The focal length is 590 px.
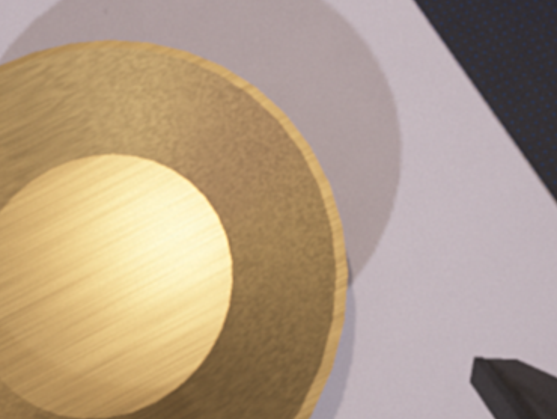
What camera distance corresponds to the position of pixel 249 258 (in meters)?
0.182

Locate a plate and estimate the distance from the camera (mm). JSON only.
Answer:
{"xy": [97, 297], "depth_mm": 180}

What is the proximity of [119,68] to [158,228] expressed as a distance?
54 millimetres

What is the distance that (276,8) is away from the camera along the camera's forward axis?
0.219m

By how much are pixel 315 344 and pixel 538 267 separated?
7.7 centimetres

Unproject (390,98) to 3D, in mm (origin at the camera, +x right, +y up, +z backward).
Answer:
(38, 38, -207)

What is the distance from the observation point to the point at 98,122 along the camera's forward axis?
0.193 metres

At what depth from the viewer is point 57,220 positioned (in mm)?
188

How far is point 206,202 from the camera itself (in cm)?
19.1

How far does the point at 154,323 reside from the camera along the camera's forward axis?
0.178m

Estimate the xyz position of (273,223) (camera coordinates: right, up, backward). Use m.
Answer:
(-0.002, -0.004, -0.180)

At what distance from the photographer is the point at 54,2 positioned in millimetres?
219

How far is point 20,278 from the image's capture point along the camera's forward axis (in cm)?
18.2
